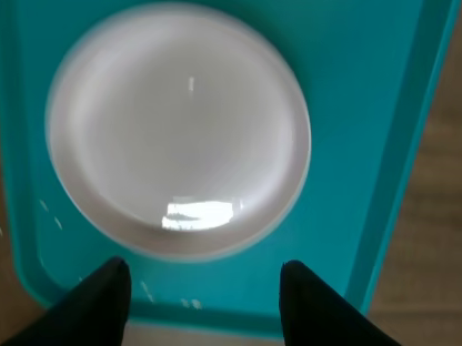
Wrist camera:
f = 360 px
1. How far to the left or right of where the gripper is pointing is the teal tray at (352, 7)? Use inches. Count right as positive.
4
2. Going 10 in along the direction the fingers point: short of the teal tray still?
No.
3. quick check: the plate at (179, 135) left or right of the tool tip
left
4. tell me up or down in the wrist image to point at the teal tray
up
5. how far forward must the claw go to be level with the plate
Use inches.
7
